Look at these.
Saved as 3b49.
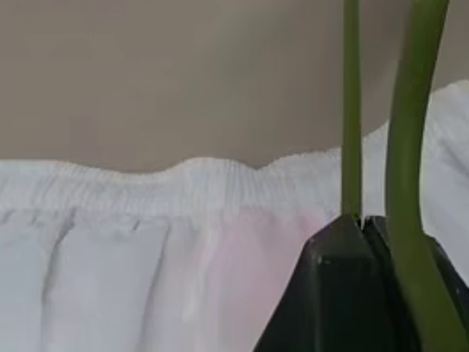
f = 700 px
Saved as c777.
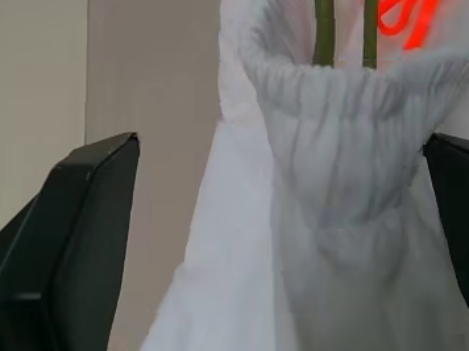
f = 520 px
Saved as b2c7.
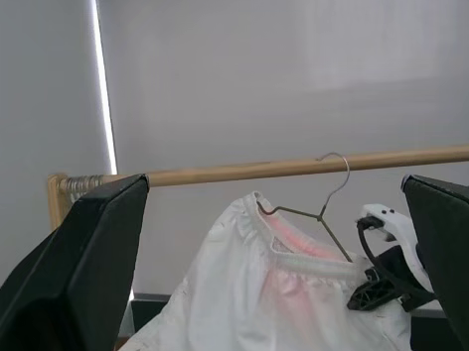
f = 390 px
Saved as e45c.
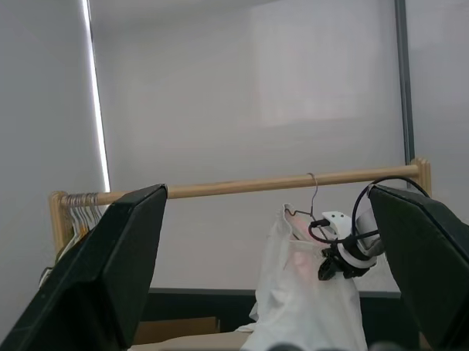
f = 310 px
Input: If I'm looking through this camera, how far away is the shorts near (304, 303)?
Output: Approximately 46.7 cm
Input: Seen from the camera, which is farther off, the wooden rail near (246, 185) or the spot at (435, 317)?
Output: The wooden rail near (246, 185)
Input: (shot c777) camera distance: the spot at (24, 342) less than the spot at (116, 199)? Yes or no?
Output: Yes
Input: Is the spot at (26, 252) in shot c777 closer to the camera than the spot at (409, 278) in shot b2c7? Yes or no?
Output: Yes
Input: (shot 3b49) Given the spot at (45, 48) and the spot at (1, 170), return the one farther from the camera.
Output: The spot at (45, 48)
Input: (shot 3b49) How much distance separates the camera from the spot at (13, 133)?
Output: Approximately 37.8 cm
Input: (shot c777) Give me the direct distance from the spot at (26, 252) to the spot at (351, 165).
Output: Approximately 4.9 cm
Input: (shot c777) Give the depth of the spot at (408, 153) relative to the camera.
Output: Approximately 8.6 cm
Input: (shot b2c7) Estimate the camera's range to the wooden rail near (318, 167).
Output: Approximately 65.3 cm
